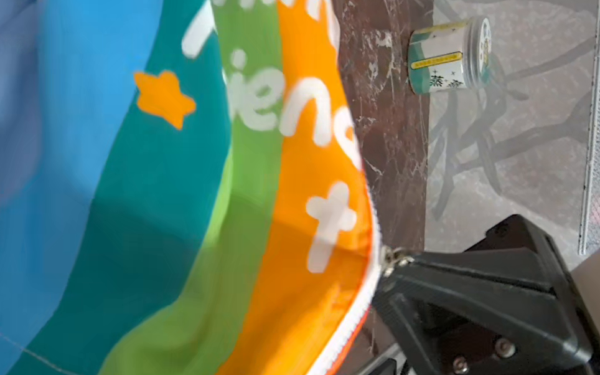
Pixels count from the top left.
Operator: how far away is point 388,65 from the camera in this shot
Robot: Roughly 22.1 inches.
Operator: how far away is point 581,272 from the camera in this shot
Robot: Roughly 8.3 inches.
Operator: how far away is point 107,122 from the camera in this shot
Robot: Roughly 5.0 inches.
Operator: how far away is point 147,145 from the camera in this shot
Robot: Roughly 5.1 inches.
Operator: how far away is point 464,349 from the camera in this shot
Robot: Roughly 7.5 inches.
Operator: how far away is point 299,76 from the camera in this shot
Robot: Roughly 6.0 inches.
